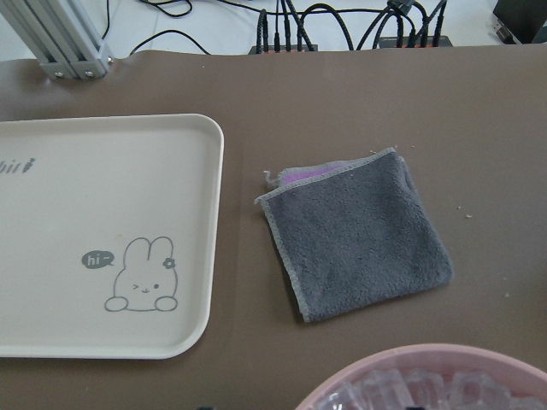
width (the grey cloth at (355,238)) ... 12.1 cm
depth of the cream plastic tray at (108,200) ... 36.3 cm
